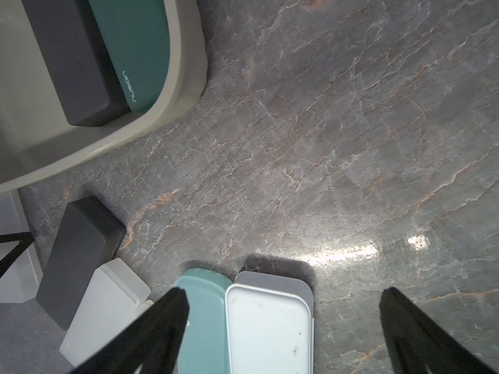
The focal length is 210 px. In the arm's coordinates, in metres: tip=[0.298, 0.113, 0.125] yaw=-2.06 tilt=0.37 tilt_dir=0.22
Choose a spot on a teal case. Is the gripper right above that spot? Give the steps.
Teal case: pixel (131, 21)
Going straight down, the gripper lands at: (310, 216)
Offset right in the picture ≈ -0.154 m
Offset up in the picture ≈ 0.160 m
Picture right, in the arm's axes = (cos(yaw), sin(yaw)) = (cos(-2.06), sin(-2.06)) = (-0.470, -0.883)
Picture up, in the arm's axes = (-sin(yaw), cos(yaw)) = (0.883, -0.470)
Move = offset right × picture right + offset up × picture up = -0.154 × (-0.470, -0.883) + 0.160 × (0.883, -0.470) = (0.214, 0.061) m
Goal = tip + move = (0.298, 0.113) + (0.214, 0.061) = (0.512, 0.174) m
Distance to move = √(0.214² + 0.061²) = 0.223 m
Lined up (within 0.02 m)? 0.223 ≥ 0.02, so no
